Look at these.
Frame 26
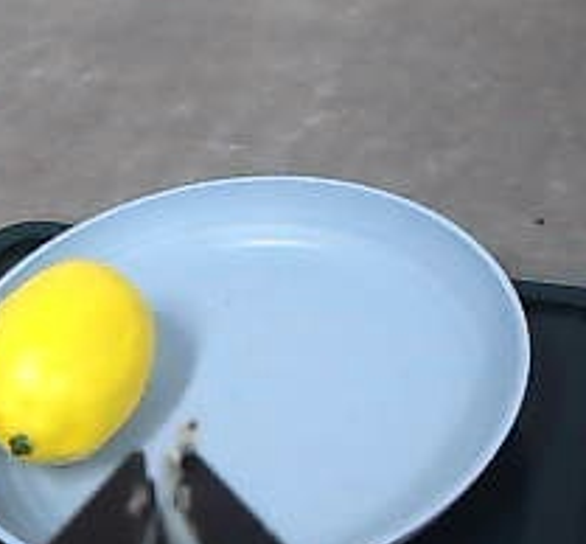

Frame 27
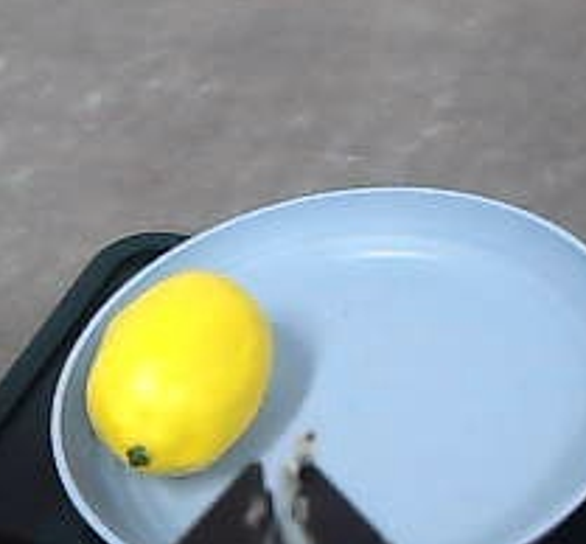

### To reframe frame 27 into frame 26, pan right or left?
right

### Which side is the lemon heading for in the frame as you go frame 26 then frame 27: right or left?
right

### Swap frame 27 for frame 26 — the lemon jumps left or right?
left

